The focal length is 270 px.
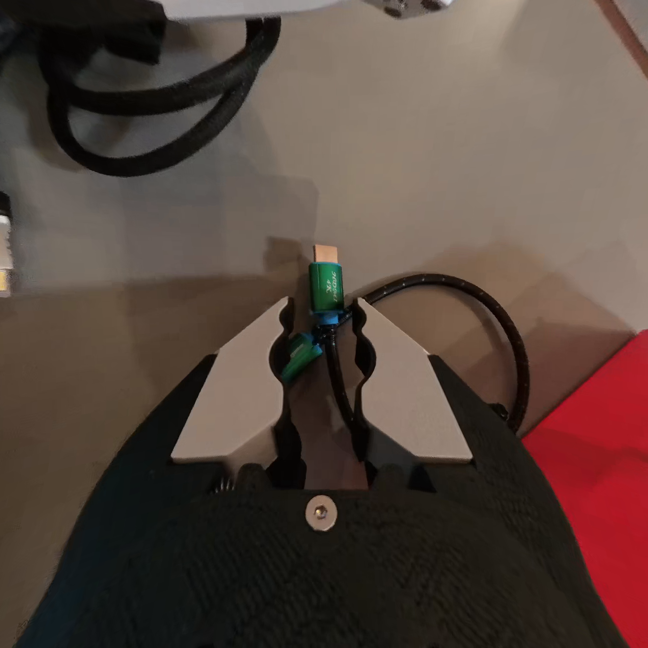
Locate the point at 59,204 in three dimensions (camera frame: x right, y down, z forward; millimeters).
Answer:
(-133, -60, 137)

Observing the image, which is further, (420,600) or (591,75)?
(591,75)

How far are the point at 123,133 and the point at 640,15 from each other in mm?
439

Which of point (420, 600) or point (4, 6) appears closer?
point (420, 600)

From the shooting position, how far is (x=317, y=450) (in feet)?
0.510

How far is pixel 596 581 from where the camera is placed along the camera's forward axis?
0.315ft

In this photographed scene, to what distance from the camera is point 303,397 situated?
15.6cm

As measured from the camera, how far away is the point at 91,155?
0.393 ft

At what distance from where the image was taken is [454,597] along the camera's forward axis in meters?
0.041

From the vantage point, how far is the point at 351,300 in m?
0.167

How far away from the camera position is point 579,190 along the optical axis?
0.213m

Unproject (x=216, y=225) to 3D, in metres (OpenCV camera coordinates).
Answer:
(-0.060, -0.055, 0.153)

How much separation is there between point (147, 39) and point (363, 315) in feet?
0.481

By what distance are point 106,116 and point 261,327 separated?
0.148 meters

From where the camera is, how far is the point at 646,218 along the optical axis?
227 mm

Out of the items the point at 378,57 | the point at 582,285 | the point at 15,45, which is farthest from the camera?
the point at 582,285
